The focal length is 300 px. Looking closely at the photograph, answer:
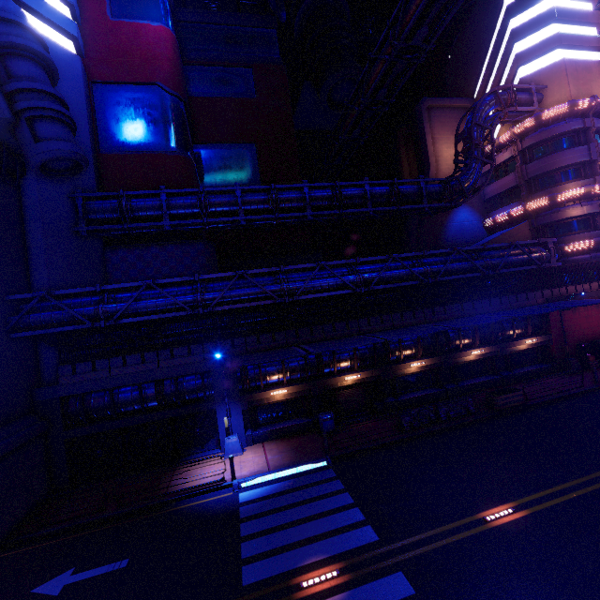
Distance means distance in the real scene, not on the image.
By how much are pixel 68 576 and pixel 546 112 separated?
43.9m

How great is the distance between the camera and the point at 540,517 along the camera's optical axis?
33.0 feet

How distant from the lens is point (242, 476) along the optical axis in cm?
1498

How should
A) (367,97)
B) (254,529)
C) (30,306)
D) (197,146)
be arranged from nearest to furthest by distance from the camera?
1. (254,529)
2. (30,306)
3. (367,97)
4. (197,146)

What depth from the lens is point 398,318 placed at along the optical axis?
840 inches

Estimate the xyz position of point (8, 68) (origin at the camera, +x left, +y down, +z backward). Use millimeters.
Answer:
(14229, -11296, -14664)

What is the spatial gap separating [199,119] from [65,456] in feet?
101

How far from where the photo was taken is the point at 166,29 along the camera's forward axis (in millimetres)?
23469

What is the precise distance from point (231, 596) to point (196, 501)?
228 inches

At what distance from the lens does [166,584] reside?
31.1 ft

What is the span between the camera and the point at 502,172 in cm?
3275

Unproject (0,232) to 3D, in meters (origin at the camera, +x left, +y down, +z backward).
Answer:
(15.36, -3.49, -15.38)

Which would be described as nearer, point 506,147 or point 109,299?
point 109,299

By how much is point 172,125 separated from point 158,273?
11.7m

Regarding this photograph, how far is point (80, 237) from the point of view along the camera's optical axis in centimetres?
1925

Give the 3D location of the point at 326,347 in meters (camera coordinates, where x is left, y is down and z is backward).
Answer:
(-1.43, 2.54, -16.09)

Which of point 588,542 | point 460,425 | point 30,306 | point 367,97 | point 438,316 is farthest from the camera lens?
point 367,97

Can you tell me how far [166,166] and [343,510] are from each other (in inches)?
951

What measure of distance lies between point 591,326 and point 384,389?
19074 millimetres

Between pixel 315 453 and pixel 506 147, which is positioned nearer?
pixel 315 453

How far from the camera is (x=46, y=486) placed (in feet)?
51.2

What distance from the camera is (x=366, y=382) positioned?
20656 millimetres

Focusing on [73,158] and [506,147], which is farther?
[506,147]
